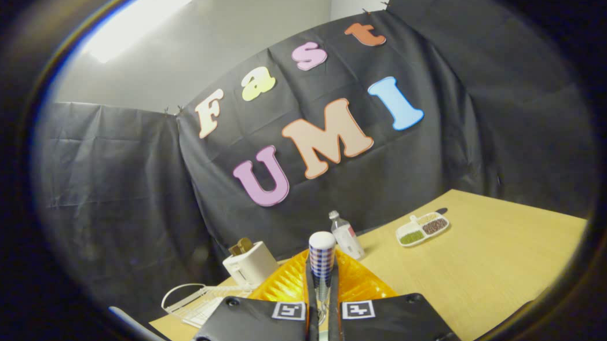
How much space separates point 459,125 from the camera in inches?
23.91

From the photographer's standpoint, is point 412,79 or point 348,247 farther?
point 412,79

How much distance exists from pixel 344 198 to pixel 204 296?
0.815 m

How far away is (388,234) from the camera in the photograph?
55.4 cm

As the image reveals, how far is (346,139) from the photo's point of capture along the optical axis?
0.826 metres

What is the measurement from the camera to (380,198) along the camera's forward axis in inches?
30.80

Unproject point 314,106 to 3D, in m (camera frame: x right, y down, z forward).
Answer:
(0.046, -0.357, 0.879)

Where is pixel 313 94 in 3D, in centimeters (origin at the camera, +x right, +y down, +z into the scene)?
(3.9, -43.7, 88.2)

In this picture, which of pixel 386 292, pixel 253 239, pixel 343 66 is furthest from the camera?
pixel 253 239

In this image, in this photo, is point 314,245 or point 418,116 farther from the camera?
point 418,116

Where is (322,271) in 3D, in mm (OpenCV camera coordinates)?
(9, 65, 92)

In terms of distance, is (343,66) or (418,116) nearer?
(418,116)

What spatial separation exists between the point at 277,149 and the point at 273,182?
191 mm

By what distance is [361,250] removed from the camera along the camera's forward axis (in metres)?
0.476

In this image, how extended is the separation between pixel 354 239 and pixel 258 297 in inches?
18.45

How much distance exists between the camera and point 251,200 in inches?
39.80

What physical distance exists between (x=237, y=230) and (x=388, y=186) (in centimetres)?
86.2

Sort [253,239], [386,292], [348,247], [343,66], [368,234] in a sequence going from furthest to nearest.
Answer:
[253,239] → [343,66] → [368,234] → [348,247] → [386,292]

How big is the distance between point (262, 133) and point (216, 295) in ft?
2.962

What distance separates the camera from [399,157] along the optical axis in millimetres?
739

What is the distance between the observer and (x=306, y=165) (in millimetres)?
892

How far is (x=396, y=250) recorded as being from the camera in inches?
16.96

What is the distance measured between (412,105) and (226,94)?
1.080 meters
